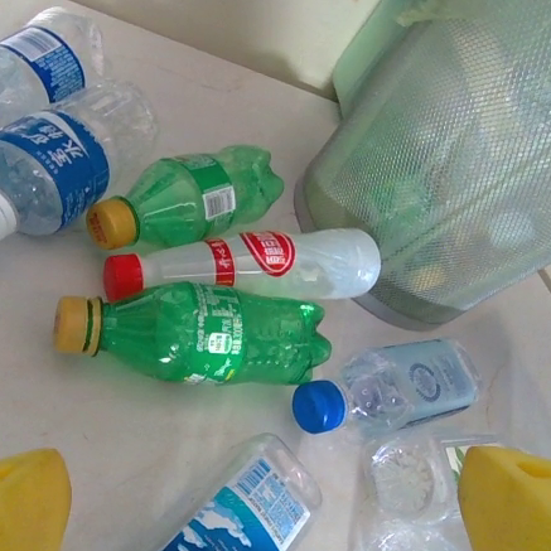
<question>Of the red cap @ (124,267) and the barcode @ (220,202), which one is farther from the gripper's fingertips?</question>
<answer>barcode</answer>
<question>In reach or out of reach: with a 100 mm straight-line reach from the fingertips, is the blue-labelled bottle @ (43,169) within reach? Write 1 for yes and 0 for no.</question>
<answer>0</answer>
